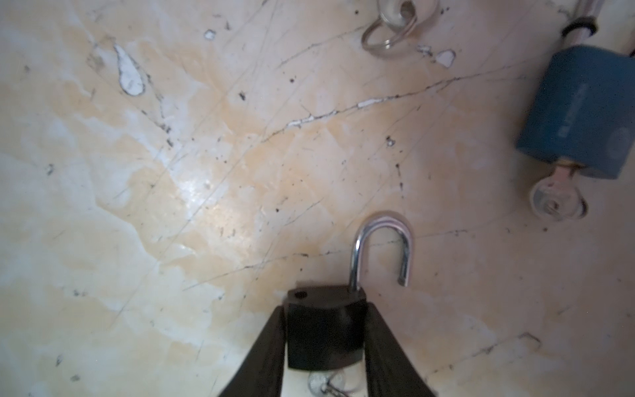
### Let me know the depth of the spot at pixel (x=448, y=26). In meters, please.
The camera is 0.083 meters from the spot at pixel (x=448, y=26).

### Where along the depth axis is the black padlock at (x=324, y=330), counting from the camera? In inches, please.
About 3.3 inches from the camera.

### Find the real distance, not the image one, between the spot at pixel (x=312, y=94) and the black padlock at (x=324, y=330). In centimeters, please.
It's about 8.3 centimeters.

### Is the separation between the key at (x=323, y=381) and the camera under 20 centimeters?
yes

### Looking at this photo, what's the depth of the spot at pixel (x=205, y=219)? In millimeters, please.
Roughly 90 millimeters.

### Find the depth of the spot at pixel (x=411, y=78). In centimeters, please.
It's 8.6 centimeters away.

